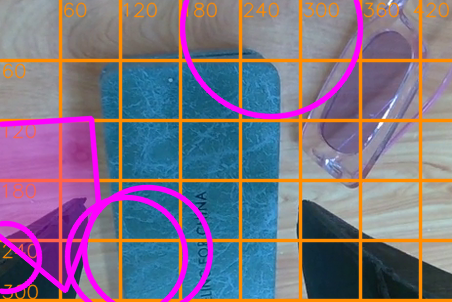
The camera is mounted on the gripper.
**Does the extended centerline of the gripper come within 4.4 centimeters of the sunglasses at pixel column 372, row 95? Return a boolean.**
False

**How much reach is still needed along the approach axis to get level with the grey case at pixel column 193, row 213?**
0.6 centimeters

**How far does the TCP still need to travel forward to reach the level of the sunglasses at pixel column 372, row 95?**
6.3 centimeters

